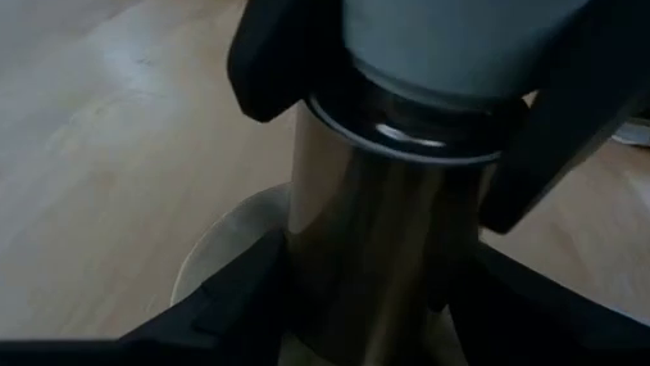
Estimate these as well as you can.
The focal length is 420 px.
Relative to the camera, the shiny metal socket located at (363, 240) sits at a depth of 7.3 cm.
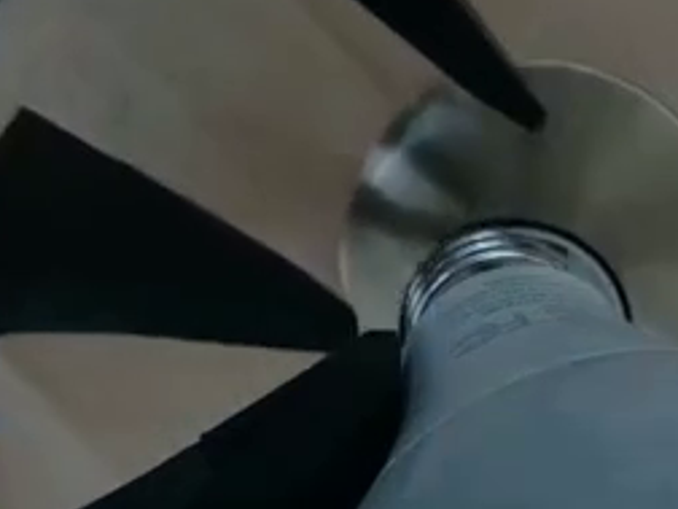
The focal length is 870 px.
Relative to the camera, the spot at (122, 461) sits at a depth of 26.5 cm.
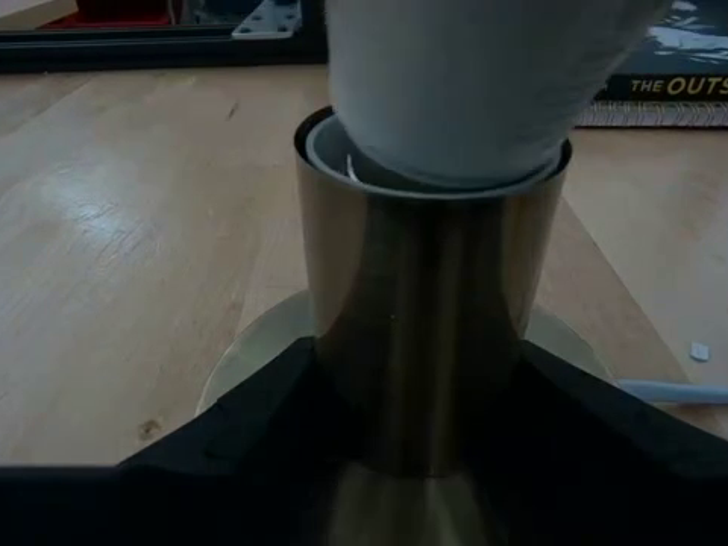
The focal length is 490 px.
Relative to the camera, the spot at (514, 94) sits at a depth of 5.6 cm.
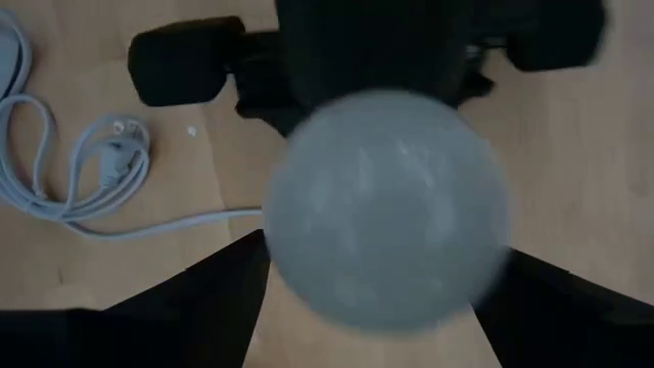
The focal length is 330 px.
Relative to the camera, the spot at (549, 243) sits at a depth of 21.2 cm.
